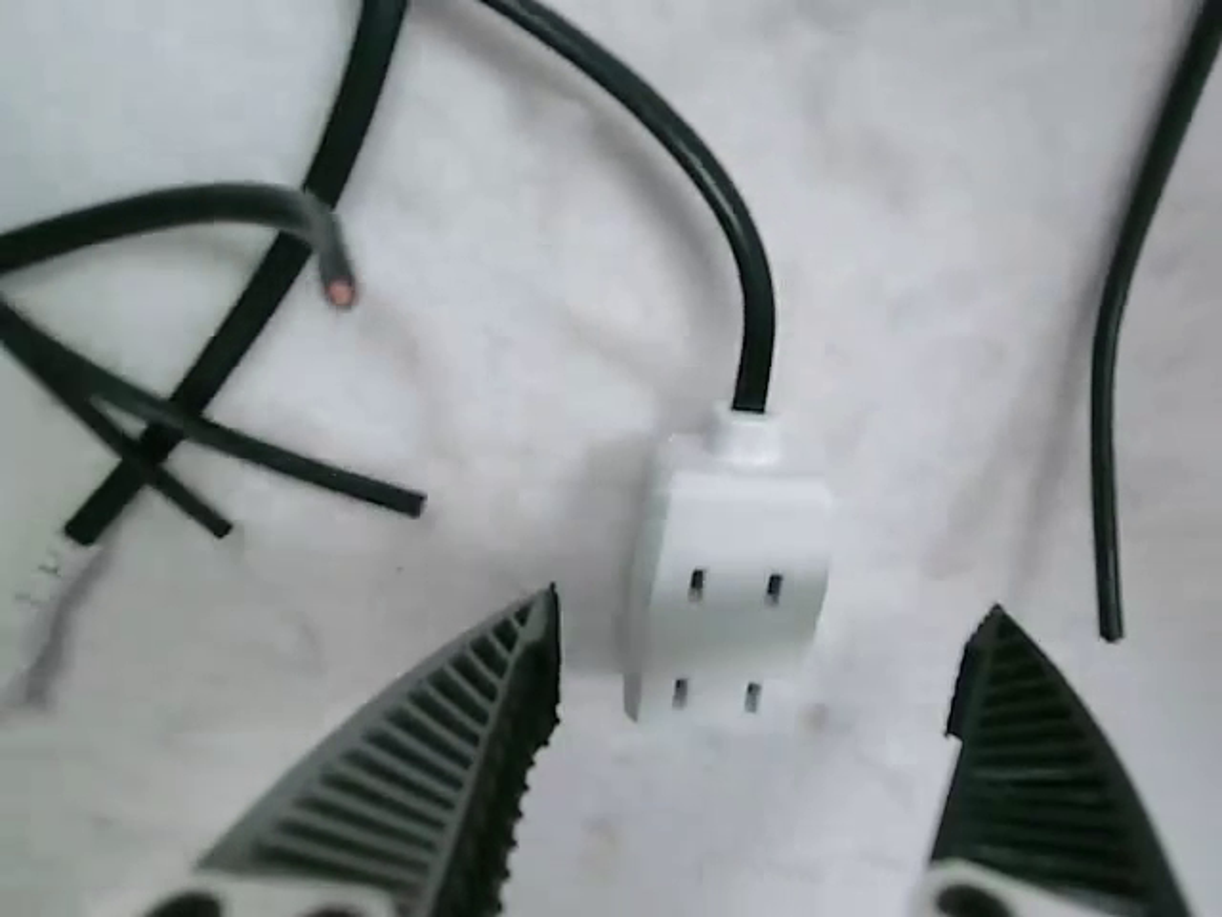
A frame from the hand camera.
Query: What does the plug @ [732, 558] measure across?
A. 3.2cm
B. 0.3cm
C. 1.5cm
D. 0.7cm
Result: A. 3.2cm
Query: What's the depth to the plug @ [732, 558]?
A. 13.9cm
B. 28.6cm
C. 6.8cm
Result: A. 13.9cm
